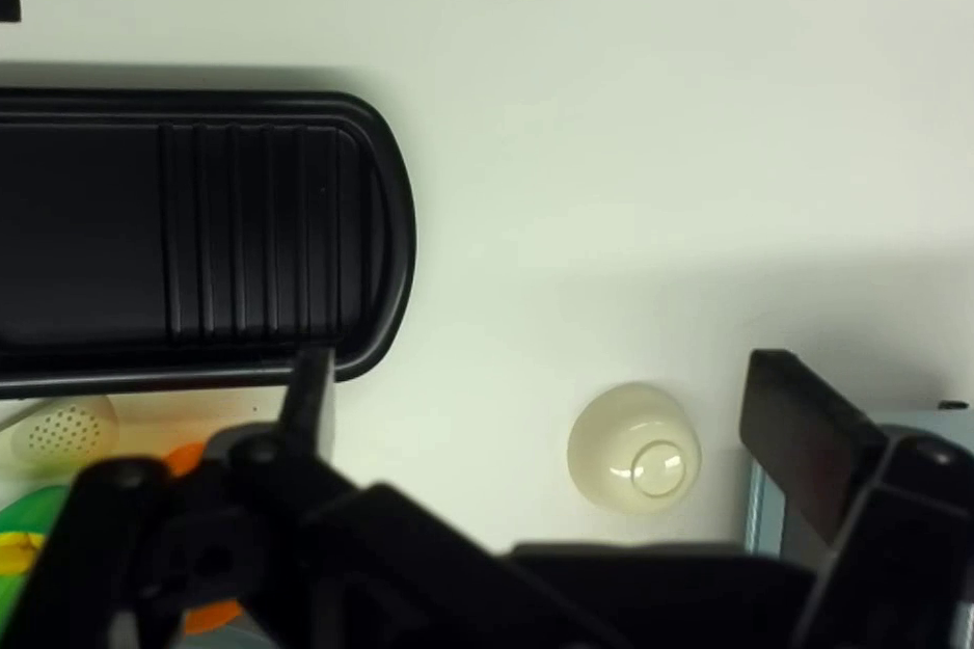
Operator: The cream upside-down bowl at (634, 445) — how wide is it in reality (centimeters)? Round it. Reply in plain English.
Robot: The physical width of the cream upside-down bowl at (634, 445) comes out to 8 centimeters.
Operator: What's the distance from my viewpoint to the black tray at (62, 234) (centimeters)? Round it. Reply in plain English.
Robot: From the viewpoint of this photo, the black tray at (62, 234) is 40 centimeters away.
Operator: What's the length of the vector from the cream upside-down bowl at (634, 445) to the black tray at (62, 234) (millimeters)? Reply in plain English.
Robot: The black tray at (62, 234) lies at a distance from the cream upside-down bowl at (634, 445) of about 339 millimeters.
